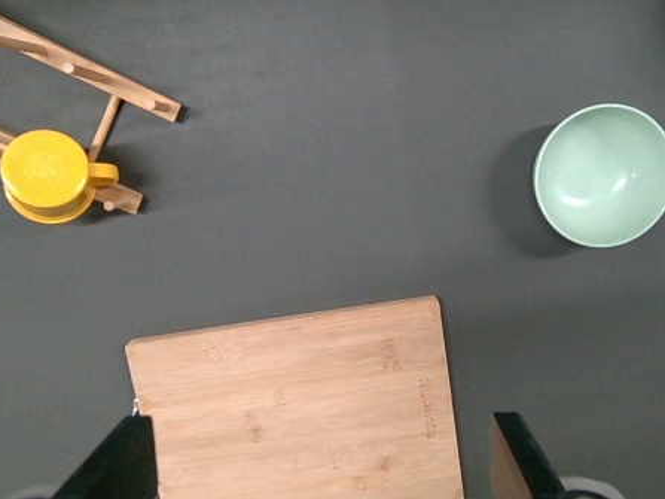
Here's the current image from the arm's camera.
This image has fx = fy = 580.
Find the distance between the board at [298, 413] and the camera. (in centimetres) -> 62.4
distance camera pixel [549, 347]
(in centimetres) -> 61.3
Would you say pixel [393, 371] lies more than 80 cm from where the camera is? Answer yes or no. -> no
depth from camera for pixel [113, 54]
(in centimetres) -> 57.2
Depth-wise, pixel [234, 27] or pixel [87, 446]: which comes first? -> pixel [234, 27]
In this photo, does pixel [206, 110] lie less than 30 cm from the point the shot was taken from? Answer yes or no. -> no
How far apart are the board at [298, 413] and pixel [73, 380] in real space, point to point? (in centimetres) -> 24.5
